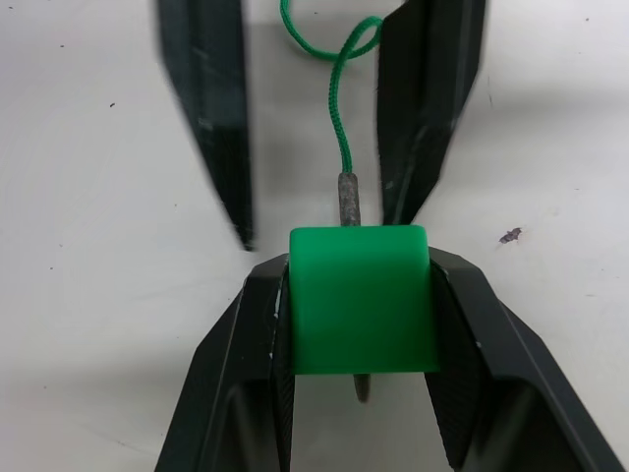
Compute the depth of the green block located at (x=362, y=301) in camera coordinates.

75 millimeters

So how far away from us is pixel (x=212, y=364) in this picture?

63 millimeters

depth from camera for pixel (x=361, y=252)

79 millimeters

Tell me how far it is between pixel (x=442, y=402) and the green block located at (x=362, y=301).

25 millimeters

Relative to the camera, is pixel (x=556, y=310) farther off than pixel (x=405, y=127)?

Yes

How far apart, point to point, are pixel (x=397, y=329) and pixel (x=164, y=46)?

68 millimeters

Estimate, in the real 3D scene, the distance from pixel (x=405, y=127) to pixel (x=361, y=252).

28 millimeters

